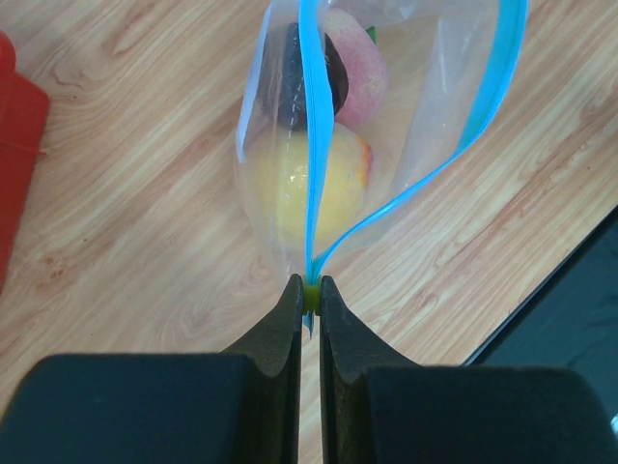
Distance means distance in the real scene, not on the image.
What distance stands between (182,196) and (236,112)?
0.07m

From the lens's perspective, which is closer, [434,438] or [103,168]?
[434,438]

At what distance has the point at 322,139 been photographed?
0.13 meters

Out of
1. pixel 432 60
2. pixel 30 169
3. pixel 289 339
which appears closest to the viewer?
pixel 289 339

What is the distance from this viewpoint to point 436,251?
29.9 centimetres

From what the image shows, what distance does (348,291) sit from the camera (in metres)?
0.29

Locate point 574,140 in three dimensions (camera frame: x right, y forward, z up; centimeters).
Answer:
(21.4, 30.9, 7.8)

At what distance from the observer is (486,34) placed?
29.7 cm

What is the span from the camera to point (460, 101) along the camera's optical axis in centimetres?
29.6

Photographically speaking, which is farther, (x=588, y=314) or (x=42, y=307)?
(x=588, y=314)

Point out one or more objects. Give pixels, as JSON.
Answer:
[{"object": "yellow-orange fruit", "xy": [304, 184]}]

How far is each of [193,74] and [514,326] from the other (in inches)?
12.57

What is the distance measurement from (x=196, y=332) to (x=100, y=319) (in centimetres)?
7.0

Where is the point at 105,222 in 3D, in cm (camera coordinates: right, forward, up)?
(-15.3, 27.3, 0.9)

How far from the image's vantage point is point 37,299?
269 mm

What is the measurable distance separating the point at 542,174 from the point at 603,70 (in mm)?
102

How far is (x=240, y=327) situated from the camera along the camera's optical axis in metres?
0.28

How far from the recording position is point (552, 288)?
0.31 meters
